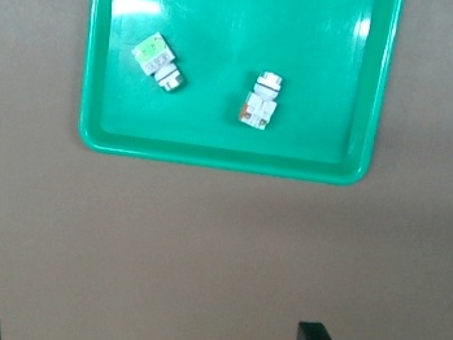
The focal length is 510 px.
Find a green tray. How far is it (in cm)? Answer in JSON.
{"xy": [242, 8], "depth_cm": 57.0}
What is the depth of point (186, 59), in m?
0.584
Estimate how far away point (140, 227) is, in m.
0.629
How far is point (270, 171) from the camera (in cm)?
58.3
